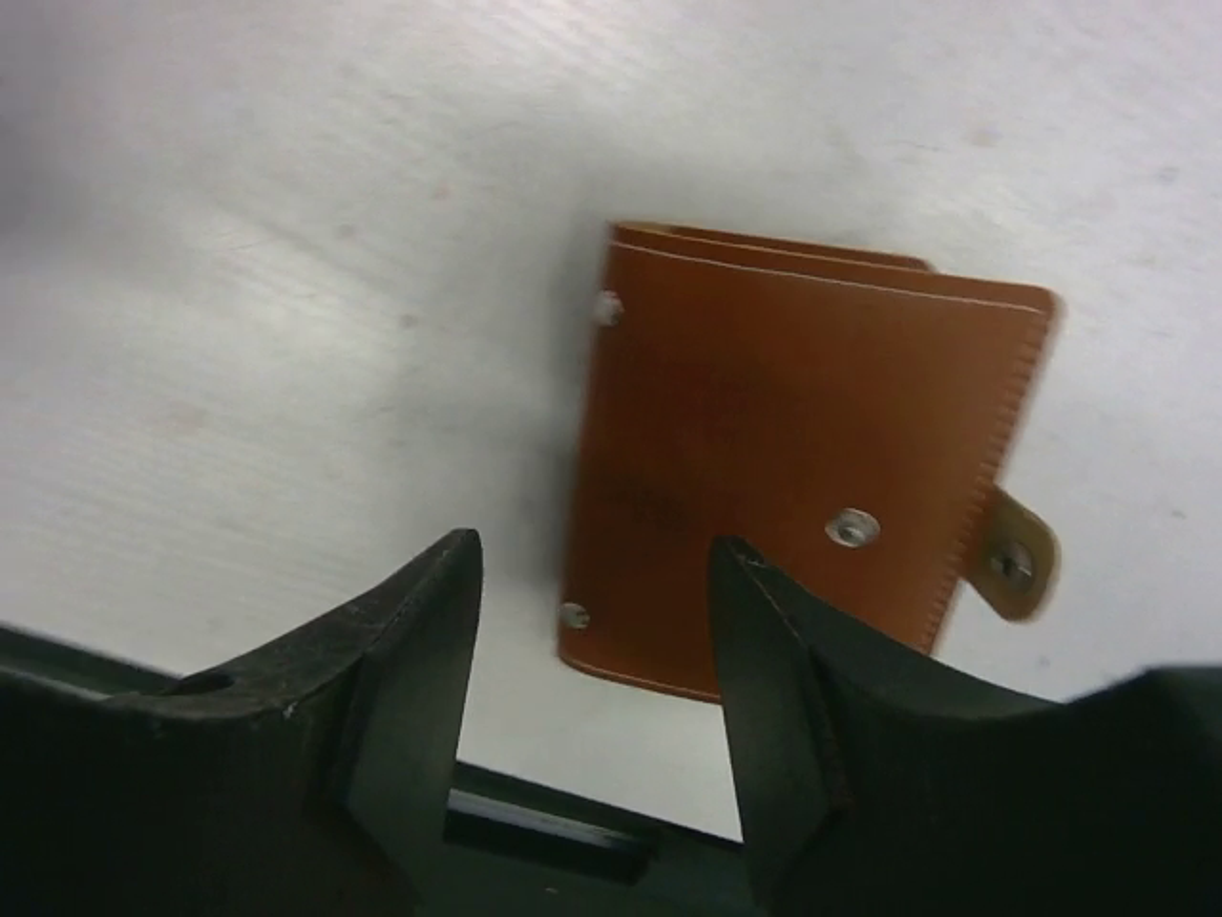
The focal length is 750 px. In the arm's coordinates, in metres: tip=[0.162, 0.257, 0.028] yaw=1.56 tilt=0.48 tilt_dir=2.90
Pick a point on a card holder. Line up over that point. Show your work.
Card holder: at (808, 400)
Spot straight below the gripper: (585, 521)
Gap right in the picture ≈ 0.042 m
Gap up in the picture ≈ 0.029 m
Picture right, in the arm's axes = (cos(yaw), sin(yaw)) = (cos(1.56), sin(1.56)) = (0.011, 1.000)
Picture up, in the arm's axes = (-sin(yaw), cos(yaw)) = (-1.000, 0.011)
Move = gap right · picture right + gap up · picture up = 0.042 · (0.011, 1.000) + 0.029 · (-1.000, 0.011) = (-0.029, 0.042) m
Goal = tip + move = (0.162, 0.257) + (-0.029, 0.042) = (0.133, 0.299) m
Distance to move = √((-0.029)² + 0.042²) = 0.051 m
Lined up before the move (within 0.02 m)? 0.051 ≥ 0.02, so no
